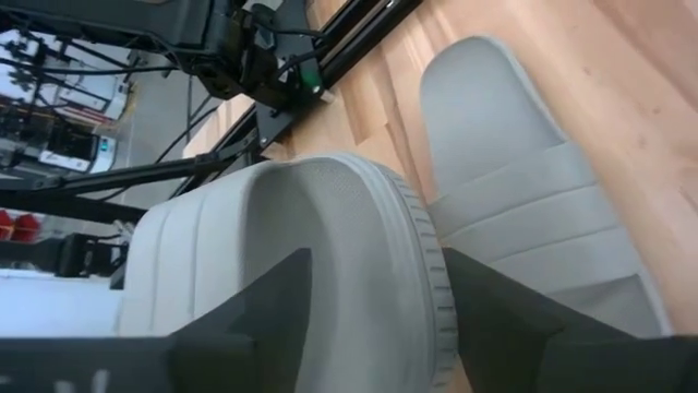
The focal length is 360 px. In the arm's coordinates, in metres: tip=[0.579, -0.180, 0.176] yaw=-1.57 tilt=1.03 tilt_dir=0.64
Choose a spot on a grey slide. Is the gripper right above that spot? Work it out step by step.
Grey slide: at (521, 212)
Going straight down, the gripper lands at: (382, 259)
Error right in the image ≈ 0.010 m
Error up in the image ≈ 0.043 m
Image right, in the arm's axes = (cos(yaw), sin(yaw)) = (cos(-1.57), sin(-1.57)) = (0.001, -1.000)
Image up, in the arm's axes = (-sin(yaw), cos(yaw)) = (1.000, 0.001)
Move = error right × image right + error up × image up = 0.010 × (0.001, -1.000) + 0.043 × (1.000, 0.001) = (0.043, -0.010) m
Target = tip + move = (0.579, -0.180) + (0.043, -0.010) = (0.622, -0.190) m
Length of the move = √(0.043² + (-0.010)²) = 0.044 m
Lined up (within 0.02 m)? 0.044 ≥ 0.02, so no
